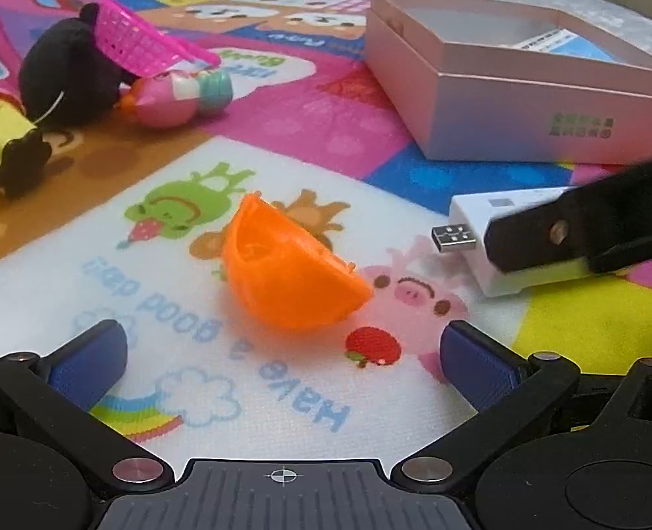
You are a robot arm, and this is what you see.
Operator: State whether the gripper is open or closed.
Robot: The gripper is open.
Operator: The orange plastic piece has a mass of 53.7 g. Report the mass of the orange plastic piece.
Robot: 53.7 g
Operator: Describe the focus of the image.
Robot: The image is somewhat soft, with the objects in the background looking blurrier.
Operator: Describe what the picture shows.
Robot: A black gripper is over a colourful cartoon-print mat holding an orange plastic piece, a white device with a USB plug, a pink box and some toys.
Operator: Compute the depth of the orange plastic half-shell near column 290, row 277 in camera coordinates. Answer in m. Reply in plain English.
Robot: In this image, the depth of the orange plastic half-shell near column 290, row 277 is roughly 0.130 m.
